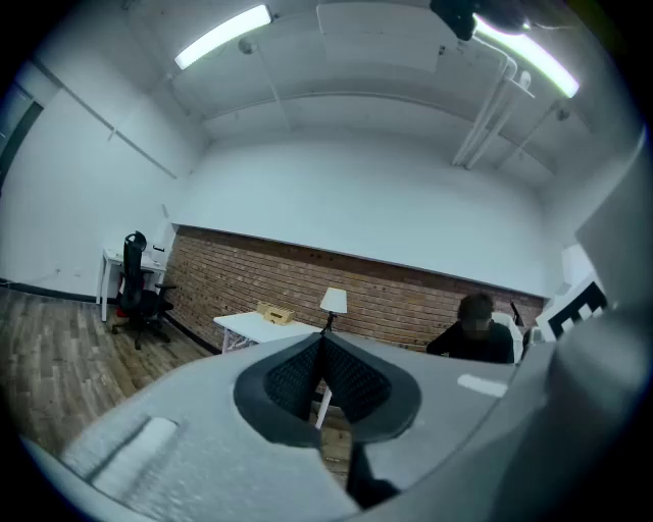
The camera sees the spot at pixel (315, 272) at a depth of 1.46 metres.
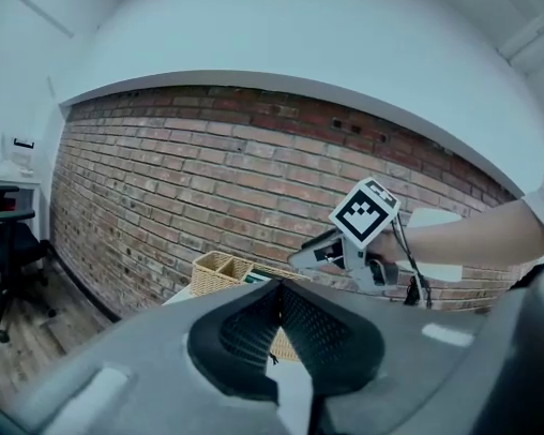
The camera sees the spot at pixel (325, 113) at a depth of 0.53 metres.
